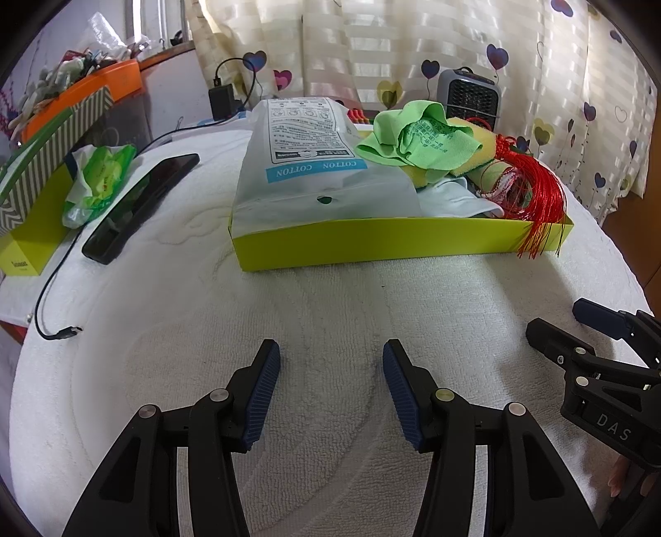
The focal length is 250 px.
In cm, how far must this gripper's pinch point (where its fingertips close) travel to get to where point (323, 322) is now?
1.3

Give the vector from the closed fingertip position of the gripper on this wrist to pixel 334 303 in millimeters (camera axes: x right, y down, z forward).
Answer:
(2, -22, 10)

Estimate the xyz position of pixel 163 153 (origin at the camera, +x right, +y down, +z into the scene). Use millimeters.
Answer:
(-253, -193, 290)

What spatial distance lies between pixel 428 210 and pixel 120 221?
27.3 centimetres

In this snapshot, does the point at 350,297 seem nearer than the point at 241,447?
No

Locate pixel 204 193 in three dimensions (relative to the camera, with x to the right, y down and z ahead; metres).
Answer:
(-0.119, -0.082, 0.212)

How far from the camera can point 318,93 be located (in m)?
0.409

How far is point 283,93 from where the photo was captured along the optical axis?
41.4 centimetres

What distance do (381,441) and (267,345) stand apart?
6.8 centimetres

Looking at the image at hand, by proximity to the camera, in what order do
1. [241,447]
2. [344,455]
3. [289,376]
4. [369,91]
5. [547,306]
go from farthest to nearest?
[369,91] → [547,306] → [289,376] → [344,455] → [241,447]

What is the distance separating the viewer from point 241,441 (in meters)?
0.060

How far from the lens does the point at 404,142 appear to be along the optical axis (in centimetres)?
15.4

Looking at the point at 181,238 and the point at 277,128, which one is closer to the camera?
the point at 277,128

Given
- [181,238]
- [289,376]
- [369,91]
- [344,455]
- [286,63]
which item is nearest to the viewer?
[344,455]

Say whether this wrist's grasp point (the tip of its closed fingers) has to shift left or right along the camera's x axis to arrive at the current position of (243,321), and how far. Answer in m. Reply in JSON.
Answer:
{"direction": "left", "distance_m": 0.047}

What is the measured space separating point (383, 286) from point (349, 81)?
46.1 cm

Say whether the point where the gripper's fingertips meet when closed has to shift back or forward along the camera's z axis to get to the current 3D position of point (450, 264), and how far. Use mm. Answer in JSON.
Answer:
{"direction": "forward", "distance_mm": 28}

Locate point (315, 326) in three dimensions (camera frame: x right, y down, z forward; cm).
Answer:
(-0.7, 2.4, 13.1)

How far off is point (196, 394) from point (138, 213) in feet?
0.601

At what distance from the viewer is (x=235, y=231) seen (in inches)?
4.92

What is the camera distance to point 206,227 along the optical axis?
0.591 ft

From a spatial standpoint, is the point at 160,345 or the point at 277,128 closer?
the point at 160,345

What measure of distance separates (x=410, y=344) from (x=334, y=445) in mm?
63

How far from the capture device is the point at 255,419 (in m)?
0.072

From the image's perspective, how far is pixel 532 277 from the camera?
5.97 inches

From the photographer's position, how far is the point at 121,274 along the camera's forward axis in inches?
5.99

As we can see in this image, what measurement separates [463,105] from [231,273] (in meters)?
0.435
